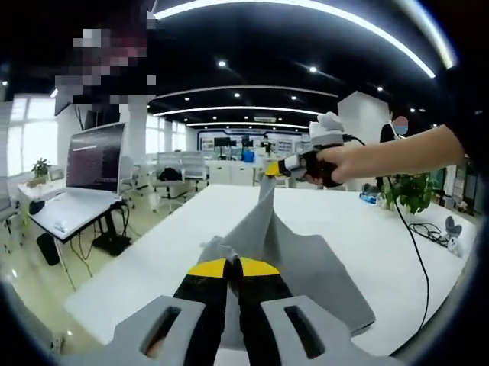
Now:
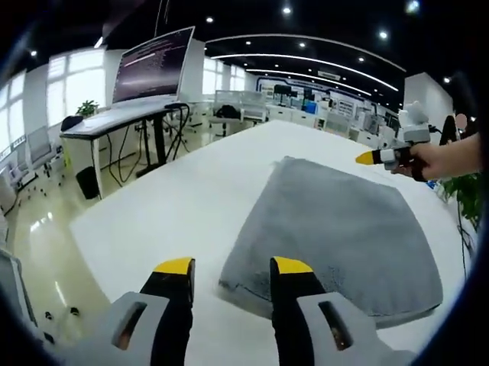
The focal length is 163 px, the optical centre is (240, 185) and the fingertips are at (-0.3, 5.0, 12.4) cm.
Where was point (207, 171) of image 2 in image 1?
[154, 260]
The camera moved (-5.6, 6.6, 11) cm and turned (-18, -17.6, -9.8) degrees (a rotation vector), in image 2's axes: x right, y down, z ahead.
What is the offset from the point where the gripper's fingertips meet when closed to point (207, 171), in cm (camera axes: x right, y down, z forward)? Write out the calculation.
In image 1: (154, 260)
Lens distortion: too large to triangulate
Depth ≈ 30.2 cm
Right of the camera = (x - centre x) × depth / focal length = (207 - 240) × 30.2 / 163 = -6.1 cm
Down from the camera = (y - centre y) × depth / focal length = (171 - 185) × 30.2 / 163 = -2.6 cm
Offset = (right, down, depth) - fingertips = (-6.1, -2.6, 30.2) - (-0.3, 5.0, 12.4) = (-5.8, -7.6, 17.8) cm
Between the fingers? no
